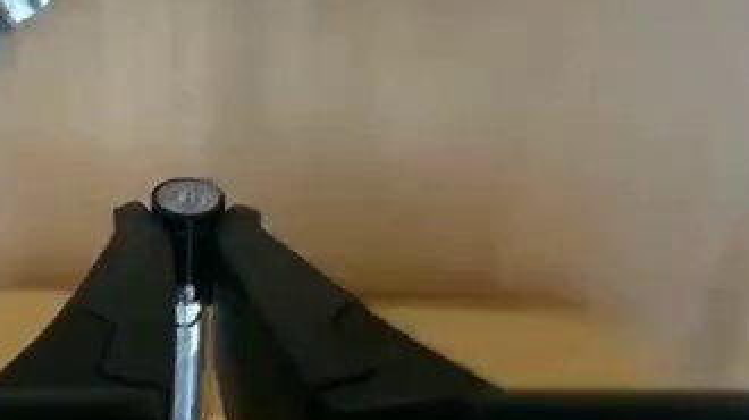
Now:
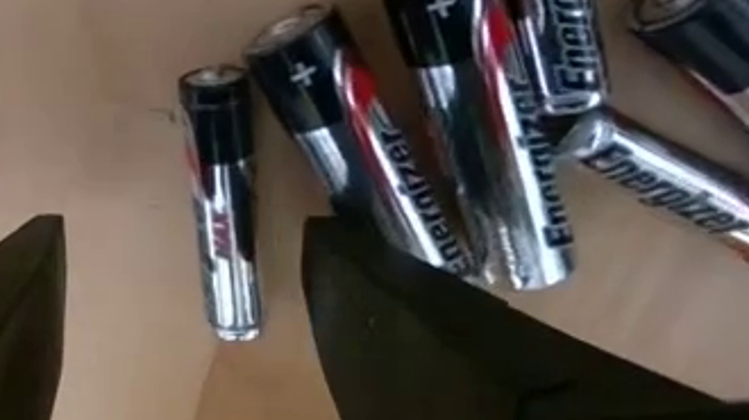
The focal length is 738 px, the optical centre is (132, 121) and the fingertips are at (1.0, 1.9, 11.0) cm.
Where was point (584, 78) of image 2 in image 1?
out of view
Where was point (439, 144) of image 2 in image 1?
out of view
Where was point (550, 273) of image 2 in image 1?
[30, 5]
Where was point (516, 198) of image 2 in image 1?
out of view
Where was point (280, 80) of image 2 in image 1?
out of view
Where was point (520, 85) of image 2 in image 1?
out of view
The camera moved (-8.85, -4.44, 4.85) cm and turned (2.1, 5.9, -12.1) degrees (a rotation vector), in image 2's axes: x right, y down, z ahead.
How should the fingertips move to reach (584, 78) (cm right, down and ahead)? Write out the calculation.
Match in image 1: out of view, so can't triangulate
Estimated depth: about 9.3 cm
Right of the camera = (x - centre x) * depth / focal length = (584 - 132) * 9.3 / 738 = 5.7 cm
Down from the camera = (y - centre y) * depth / focal length = (78 - 121) * 9.3 / 738 = -0.5 cm
From the fingertips = (right, down, depth) - fingertips = (5.7, -0.5, 9.3) - (1.0, 1.9, 11.0) = (4.7, -2.4, -1.7) cm
Between the fingers? no
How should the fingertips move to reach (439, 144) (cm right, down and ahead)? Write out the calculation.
Match in image 1: out of view, so can't triangulate
Estimated depth: about 9.8 cm
Right of the camera = (x - centre x) * depth / focal length = (439 - 132) * 9.8 / 738 = 4.1 cm
Down from the camera = (y - centre y) * depth / focal length = (144 - 121) * 9.8 / 738 = 0.3 cm
From the fingertips = (right, down, depth) - fingertips = (4.1, 0.3, 9.8) - (1.0, 1.9, 11.0) = (3.1, -1.6, -1.2) cm
Between the fingers? no
